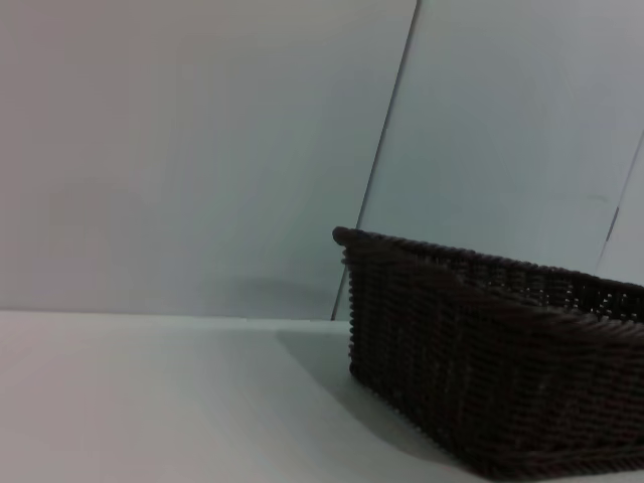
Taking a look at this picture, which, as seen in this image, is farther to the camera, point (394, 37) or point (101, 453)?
point (394, 37)

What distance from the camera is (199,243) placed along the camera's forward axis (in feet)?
1.64

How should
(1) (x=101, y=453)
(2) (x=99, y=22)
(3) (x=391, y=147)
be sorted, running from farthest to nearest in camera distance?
(3) (x=391, y=147)
(2) (x=99, y=22)
(1) (x=101, y=453)

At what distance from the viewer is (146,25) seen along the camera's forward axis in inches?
16.82

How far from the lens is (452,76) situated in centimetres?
57.1

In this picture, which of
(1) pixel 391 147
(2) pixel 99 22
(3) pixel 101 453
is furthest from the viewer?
(1) pixel 391 147

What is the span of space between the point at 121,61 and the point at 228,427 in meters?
0.26

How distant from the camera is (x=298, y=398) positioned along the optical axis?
409 mm

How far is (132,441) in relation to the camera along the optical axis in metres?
0.31

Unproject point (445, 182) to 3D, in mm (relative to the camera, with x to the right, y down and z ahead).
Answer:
(128, -61, 607)

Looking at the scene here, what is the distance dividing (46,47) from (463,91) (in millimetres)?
362

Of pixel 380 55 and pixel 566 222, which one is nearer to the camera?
pixel 380 55

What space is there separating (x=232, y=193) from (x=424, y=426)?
0.23 m

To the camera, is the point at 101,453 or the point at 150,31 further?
the point at 150,31

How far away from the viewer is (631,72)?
68.9 cm

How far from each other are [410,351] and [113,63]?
280 millimetres

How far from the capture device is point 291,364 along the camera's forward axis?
0.47 m

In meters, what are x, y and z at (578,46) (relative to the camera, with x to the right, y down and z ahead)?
(0.270, -0.204, 0.637)

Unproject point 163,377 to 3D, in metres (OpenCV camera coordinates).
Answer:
(-0.097, 0.086, 0.395)

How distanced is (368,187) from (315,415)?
243mm

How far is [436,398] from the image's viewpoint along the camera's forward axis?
1.249 feet

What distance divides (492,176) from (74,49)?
0.41 metres

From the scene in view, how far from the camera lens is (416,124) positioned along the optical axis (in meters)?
0.57
